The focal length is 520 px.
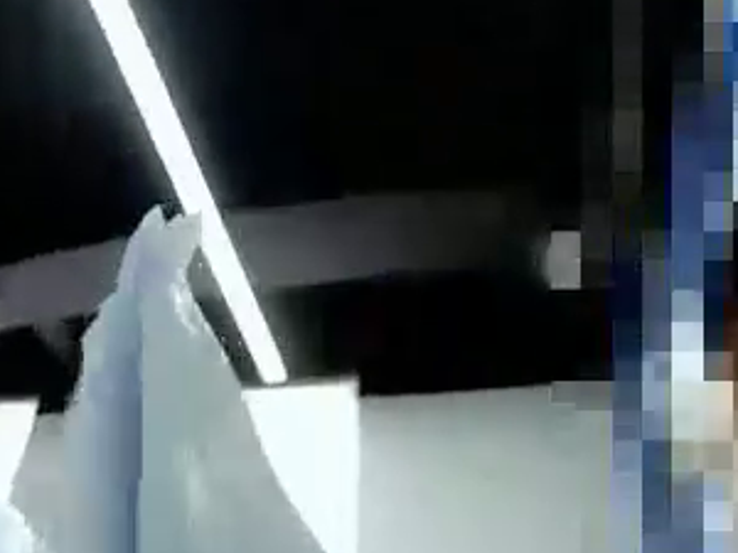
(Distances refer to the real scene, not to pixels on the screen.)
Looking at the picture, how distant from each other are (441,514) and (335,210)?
1.544 m

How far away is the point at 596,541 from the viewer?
2.145m

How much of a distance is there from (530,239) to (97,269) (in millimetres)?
2244

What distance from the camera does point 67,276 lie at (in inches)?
99.00

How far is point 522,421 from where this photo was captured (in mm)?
2689

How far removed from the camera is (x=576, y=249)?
254.9cm

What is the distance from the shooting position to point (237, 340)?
2946mm

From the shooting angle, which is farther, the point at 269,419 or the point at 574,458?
the point at 269,419

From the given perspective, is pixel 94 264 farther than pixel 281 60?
Yes

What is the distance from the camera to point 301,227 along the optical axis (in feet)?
7.923

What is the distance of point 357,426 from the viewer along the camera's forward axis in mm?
2784

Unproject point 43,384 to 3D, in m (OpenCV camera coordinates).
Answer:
(-2.377, 0.739, 3.207)

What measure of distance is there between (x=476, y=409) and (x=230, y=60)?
214.2 cm

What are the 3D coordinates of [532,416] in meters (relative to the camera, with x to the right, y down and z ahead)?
(0.928, 0.732, 2.709)

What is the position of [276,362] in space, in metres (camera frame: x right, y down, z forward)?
(-0.470, 0.440, 2.608)

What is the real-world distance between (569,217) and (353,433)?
1.621 metres

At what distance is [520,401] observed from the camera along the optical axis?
109.67 inches

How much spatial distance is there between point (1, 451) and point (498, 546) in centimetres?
339.1

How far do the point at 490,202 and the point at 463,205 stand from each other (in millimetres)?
130

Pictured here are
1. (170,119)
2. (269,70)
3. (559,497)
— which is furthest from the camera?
(559,497)

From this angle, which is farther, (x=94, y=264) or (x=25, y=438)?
(x=25, y=438)

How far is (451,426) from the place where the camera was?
2.719 metres

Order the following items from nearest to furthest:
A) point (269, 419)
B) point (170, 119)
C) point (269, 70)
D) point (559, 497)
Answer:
point (170, 119), point (269, 70), point (559, 497), point (269, 419)
